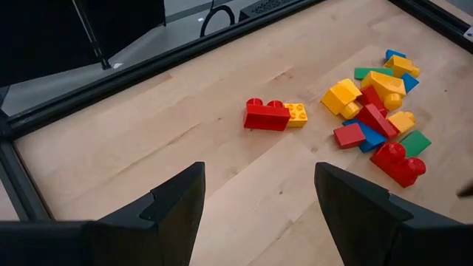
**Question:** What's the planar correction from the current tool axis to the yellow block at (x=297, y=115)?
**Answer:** Right: 0.079 m and down: 0.041 m.

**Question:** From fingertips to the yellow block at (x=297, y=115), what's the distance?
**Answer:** Approx. 0.272 m.

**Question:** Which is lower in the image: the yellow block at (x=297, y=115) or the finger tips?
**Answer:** The finger tips.

